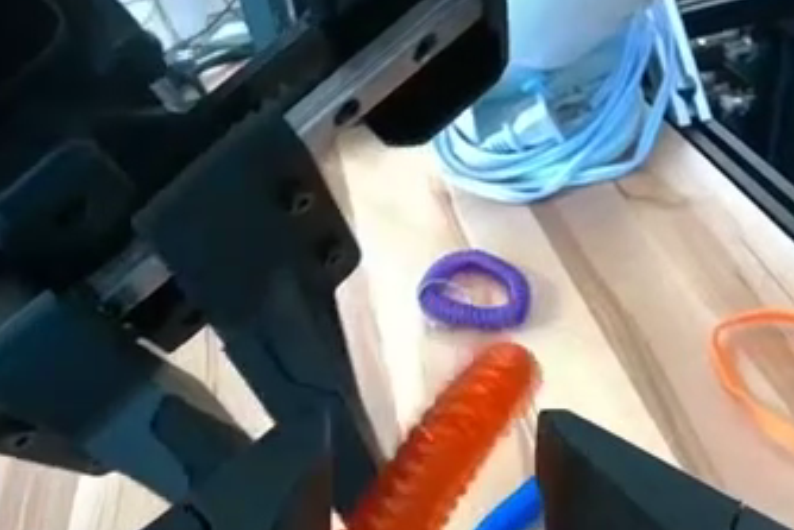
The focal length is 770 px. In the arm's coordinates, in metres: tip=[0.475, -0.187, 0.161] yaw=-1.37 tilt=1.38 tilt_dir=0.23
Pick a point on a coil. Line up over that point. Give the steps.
Coil: pixel (431, 493)
Spot straight below the gripper: (439, 483)
Gap right in the image ≈ -0.002 m
Gap up in the image ≈ 0.000 m
Image right, in the arm's axes = (cos(yaw), sin(yaw)) = (cos(-1.37), sin(-1.37)) = (0.199, -0.980)
Image up, in the arm's axes = (-sin(yaw), cos(yaw)) = (0.980, 0.199)
Move = gap right * image right + gap up * image up = -0.002 * (0.199, -0.980) + 0.000 * (0.980, 0.199) = (0.000, 0.002) m
Goal = tip + move = (0.475, -0.187) + (0.000, 0.002) = (0.475, -0.185) m
Distance to move = sqrt(0.000^2 + 0.002^2) = 0.002 m
Lined up to begin with (within 0.02 m)? 0.002 < 0.02, so yes
